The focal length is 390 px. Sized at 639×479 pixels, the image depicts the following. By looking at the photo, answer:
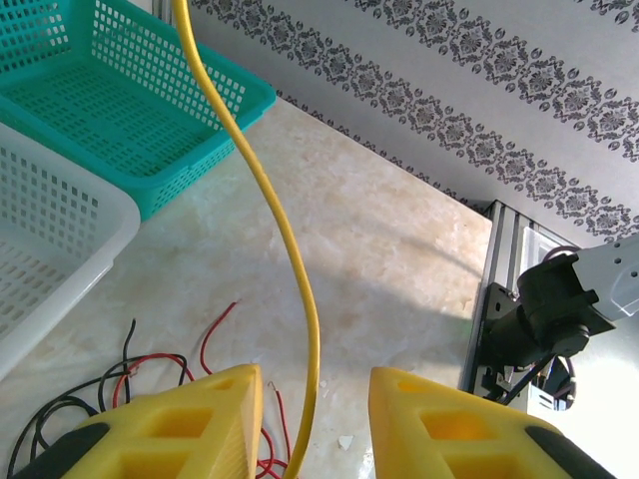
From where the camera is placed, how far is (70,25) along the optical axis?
0.55 m

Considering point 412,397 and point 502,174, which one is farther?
point 502,174

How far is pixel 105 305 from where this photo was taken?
37.9 centimetres

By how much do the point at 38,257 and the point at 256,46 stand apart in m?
0.55

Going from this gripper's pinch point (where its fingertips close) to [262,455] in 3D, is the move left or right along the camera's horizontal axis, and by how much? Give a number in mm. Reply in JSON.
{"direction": "left", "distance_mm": 45}

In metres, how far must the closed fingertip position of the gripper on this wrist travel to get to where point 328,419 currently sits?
0.32

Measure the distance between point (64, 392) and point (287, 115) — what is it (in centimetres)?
52.0

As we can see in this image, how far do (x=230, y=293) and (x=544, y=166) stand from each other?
558 mm

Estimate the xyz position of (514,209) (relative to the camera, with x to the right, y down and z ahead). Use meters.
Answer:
(0.371, -0.062, 0.718)

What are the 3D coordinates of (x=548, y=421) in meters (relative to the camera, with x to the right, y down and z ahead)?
(0.281, 0.213, 0.463)

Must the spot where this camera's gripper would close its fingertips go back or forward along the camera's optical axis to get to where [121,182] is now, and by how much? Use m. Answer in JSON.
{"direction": "forward", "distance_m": 0.251}

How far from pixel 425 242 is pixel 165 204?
1.204 feet

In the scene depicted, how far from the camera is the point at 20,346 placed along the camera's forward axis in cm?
24.2

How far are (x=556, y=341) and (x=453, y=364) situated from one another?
4.58 inches

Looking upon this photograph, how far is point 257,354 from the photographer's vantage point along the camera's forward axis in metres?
0.40

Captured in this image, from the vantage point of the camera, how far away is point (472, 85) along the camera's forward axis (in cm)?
62.3

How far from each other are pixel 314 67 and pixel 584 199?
52.3 centimetres

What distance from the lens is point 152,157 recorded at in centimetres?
51.1

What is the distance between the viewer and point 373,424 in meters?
0.09

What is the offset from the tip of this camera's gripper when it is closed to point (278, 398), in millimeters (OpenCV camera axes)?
(-34, 116, 283)

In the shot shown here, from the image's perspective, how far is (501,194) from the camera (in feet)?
2.33

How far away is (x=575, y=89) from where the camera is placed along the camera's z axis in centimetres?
56.7

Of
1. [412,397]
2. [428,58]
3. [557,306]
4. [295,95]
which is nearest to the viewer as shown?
[412,397]

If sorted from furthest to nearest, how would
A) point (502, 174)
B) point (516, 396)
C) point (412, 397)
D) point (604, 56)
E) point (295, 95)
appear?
1. point (295, 95)
2. point (502, 174)
3. point (604, 56)
4. point (516, 396)
5. point (412, 397)

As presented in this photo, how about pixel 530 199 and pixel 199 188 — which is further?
pixel 530 199

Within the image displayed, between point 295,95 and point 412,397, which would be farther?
point 295,95

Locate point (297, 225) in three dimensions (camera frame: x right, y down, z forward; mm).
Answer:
(-21, -24, 526)
